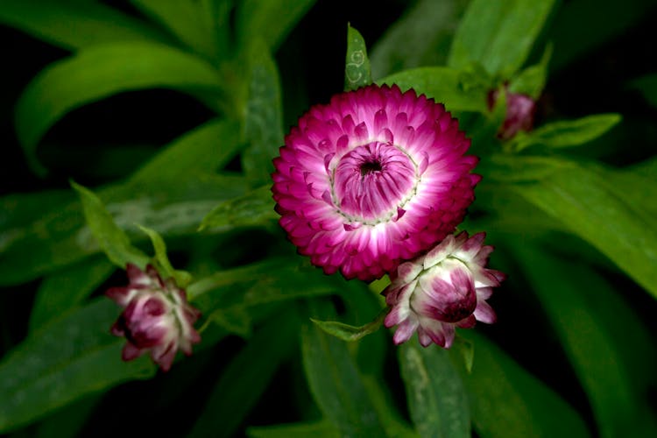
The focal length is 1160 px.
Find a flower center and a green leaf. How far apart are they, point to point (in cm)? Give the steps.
Flower center: at (373, 182), depth ≈ 22.9 cm
Green leaf: at (103, 84), depth ≈ 34.7 cm
Offset in the image plane ≈ 8.3 cm
Depth offset = 34.7 − 22.9 = 11.8 cm
Distance = √(offset in the image plane² + depth offset²) = √(8.3² + 11.8²) = 14.4 cm
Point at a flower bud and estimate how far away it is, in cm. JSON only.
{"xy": [442, 291], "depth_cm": 23.0}
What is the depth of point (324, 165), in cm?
23.7
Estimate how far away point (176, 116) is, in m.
0.423
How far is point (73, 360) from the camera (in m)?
0.308
